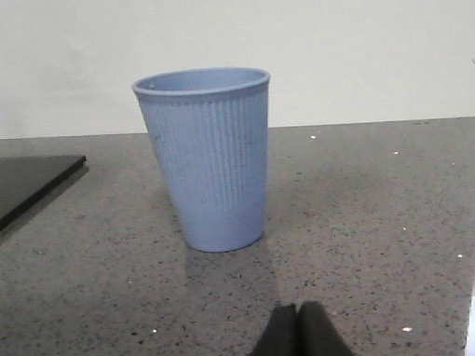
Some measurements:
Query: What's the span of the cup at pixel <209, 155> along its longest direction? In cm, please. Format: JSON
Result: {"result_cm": 12.5}
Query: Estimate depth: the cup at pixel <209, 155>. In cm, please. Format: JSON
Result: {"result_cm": 26.1}
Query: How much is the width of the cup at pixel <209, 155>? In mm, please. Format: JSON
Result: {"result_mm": 66}
